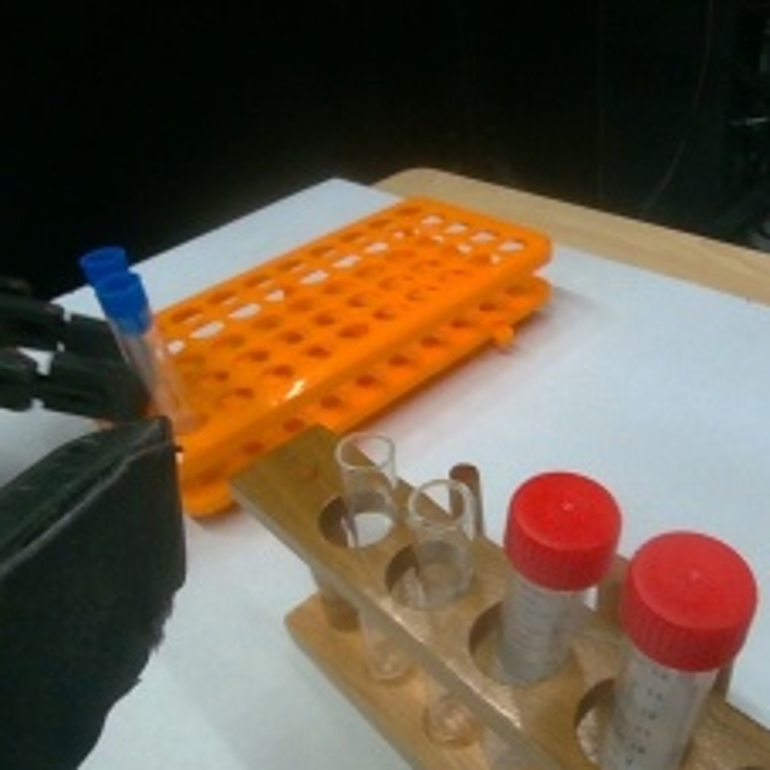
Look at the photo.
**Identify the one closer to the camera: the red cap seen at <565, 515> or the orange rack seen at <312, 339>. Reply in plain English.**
In the depth comparison of the red cap seen at <565, 515> and the orange rack seen at <312, 339>, the closer one is the red cap.

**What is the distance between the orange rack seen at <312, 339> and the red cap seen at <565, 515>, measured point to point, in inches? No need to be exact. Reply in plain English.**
The distance of the orange rack seen at <312, 339> from the red cap seen at <565, 515> is about 10 inches.

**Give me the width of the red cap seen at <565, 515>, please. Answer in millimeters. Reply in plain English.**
The real-world width of the red cap seen at <565, 515> is close to 19 millimeters.

